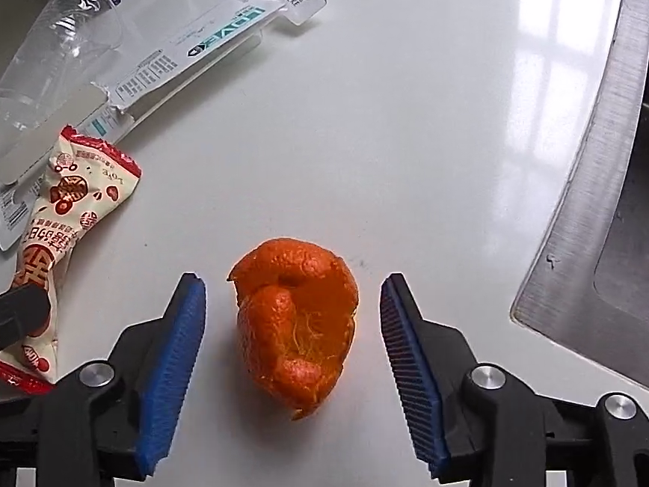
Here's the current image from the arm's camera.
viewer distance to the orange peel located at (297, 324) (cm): 12.8
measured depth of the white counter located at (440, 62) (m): 0.220
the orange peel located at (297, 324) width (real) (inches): 1.4
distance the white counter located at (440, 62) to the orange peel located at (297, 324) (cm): 15.6
